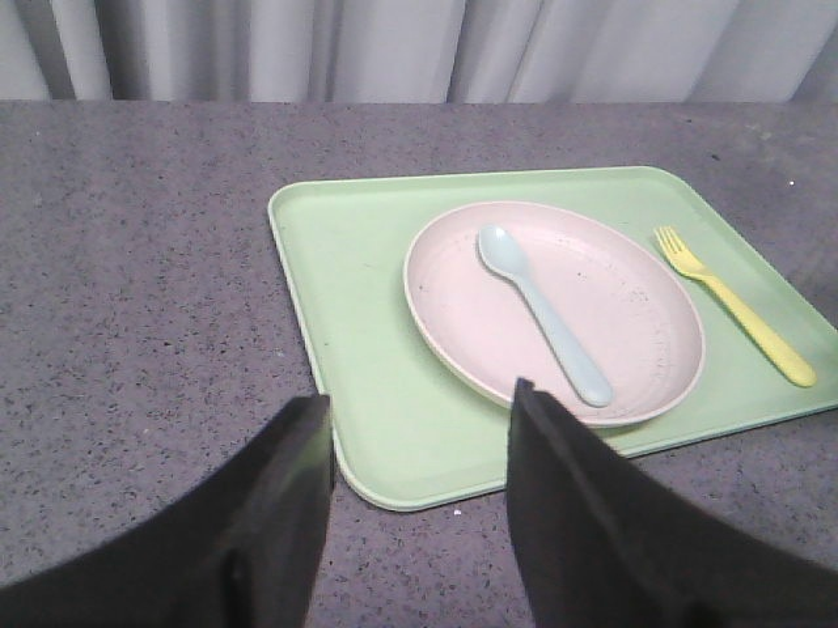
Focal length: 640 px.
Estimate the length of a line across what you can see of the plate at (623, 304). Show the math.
Real span ≈ 19.4 cm
Edges: (403, 276), (703, 346)
Span in pixels = √((703 − 403)² + (346 − 276)²) = 308 px
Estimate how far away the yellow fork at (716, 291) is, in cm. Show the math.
Real span ≈ 16.7 cm
Edges: (655, 229), (810, 385)
Span in pixels = √((810 − 655)² + (385 − 229)²) = 220 px
Distance from the camera = focal length × real span / span in pixels = 640 × 16.7 / 220 = 48.6 cm
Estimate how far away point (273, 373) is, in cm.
36.6
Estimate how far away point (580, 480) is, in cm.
8.4
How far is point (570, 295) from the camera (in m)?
0.454
